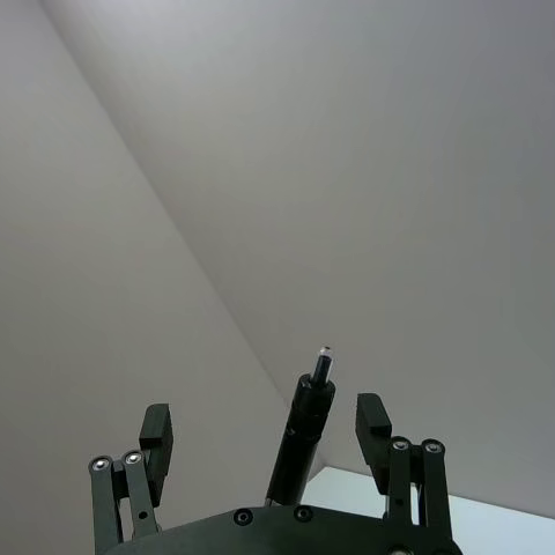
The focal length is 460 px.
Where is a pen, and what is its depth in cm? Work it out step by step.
Position in the image: (304, 434)
Edge pixels: (286, 423), (322, 433)
Size in the image = sqrt((322 - 286)**2 + (433 - 423)**2) = 37 px
Actual size ~ 1.2 cm
Distance = focal length * actual size / size in the image = 460 * 1.2 / 37 = 14.9 cm
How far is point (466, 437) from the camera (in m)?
0.51
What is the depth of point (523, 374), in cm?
41.8
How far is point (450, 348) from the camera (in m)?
0.47
